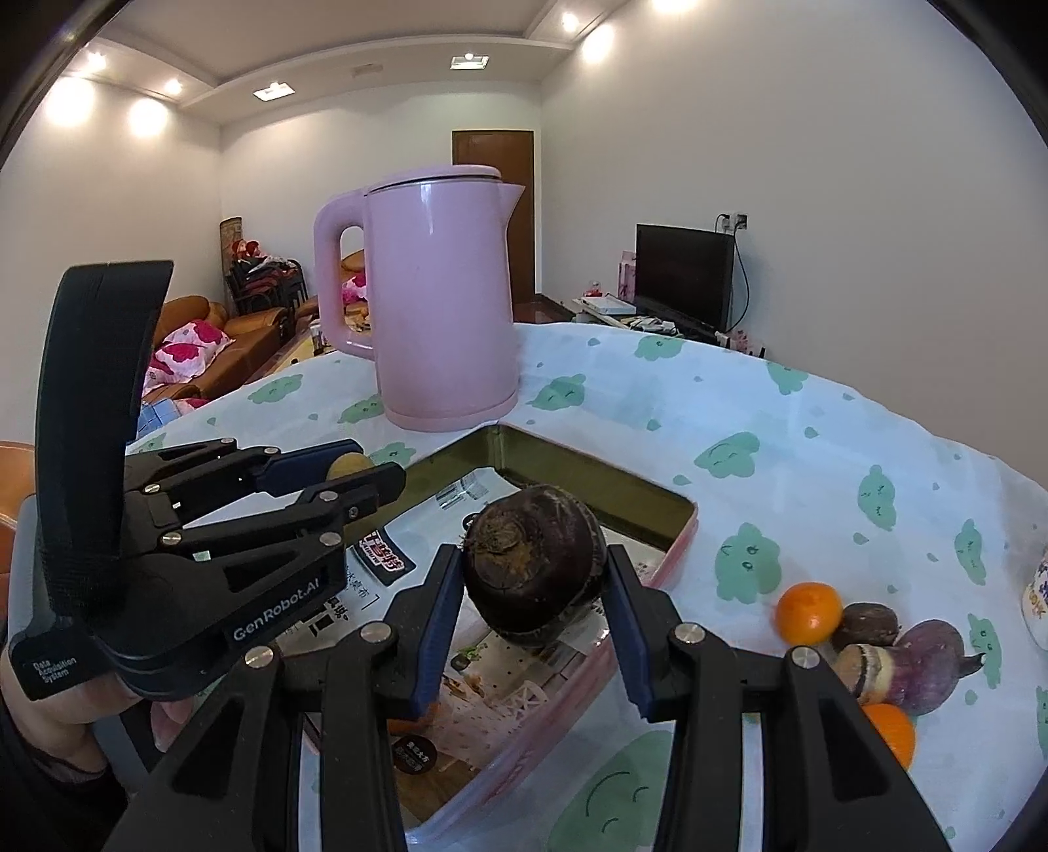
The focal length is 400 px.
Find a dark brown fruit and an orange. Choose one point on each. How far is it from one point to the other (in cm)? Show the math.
Dark brown fruit: at (536, 548), depth ≈ 10.2 cm
Orange: at (809, 611), depth ≈ 15.0 cm
Gap across the image ≈ 14.4 cm
Depth gap = 15.0 - 10.2 = 4.8 cm
Distance = sqrt(gap across the image^2 + depth gap^2) = sqrt(14.4^2 + 4.8^2) = 15.2 cm
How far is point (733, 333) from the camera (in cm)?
154.8
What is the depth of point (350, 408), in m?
0.396
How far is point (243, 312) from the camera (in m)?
3.024
